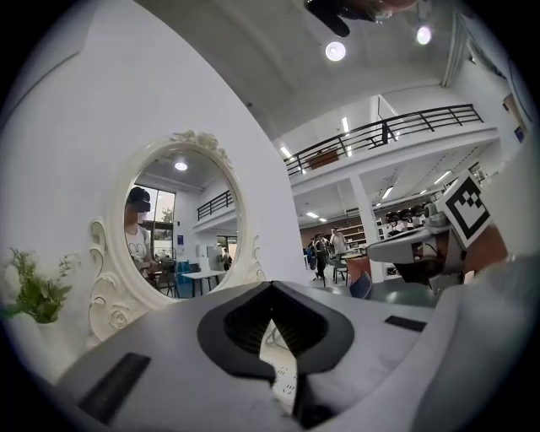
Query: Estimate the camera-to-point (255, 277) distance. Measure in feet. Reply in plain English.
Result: Looking through the camera, point (255, 277) is about 1.8 feet away.
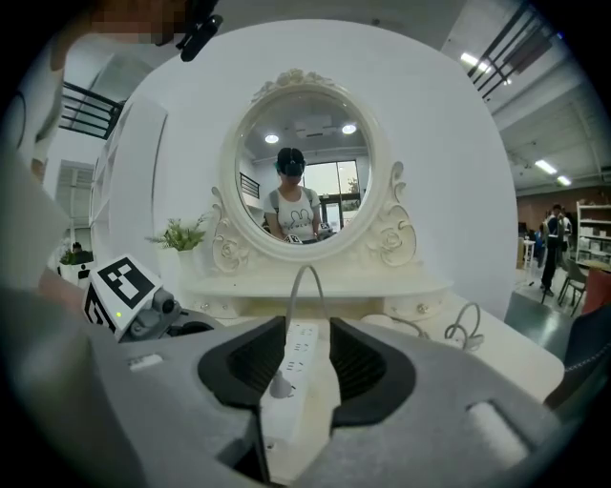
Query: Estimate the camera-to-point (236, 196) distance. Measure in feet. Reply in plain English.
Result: Looking through the camera, point (236, 196) is about 1.4 feet away.
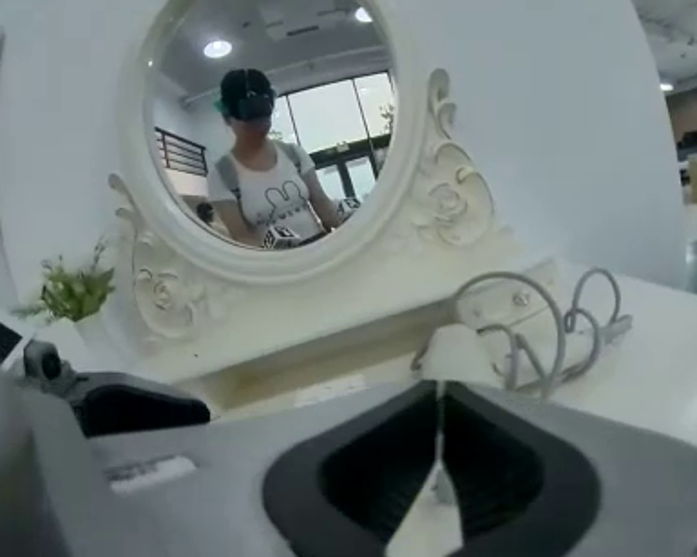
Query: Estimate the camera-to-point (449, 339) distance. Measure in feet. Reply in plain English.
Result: Looking through the camera, point (449, 339) is about 0.8 feet away.
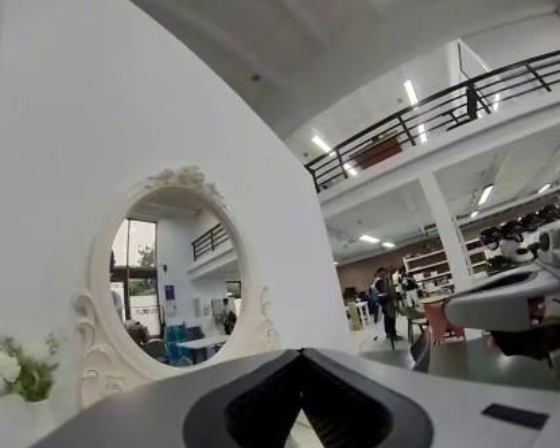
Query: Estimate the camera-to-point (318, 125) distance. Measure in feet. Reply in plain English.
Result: Looking through the camera, point (318, 125) is about 16.0 feet away.
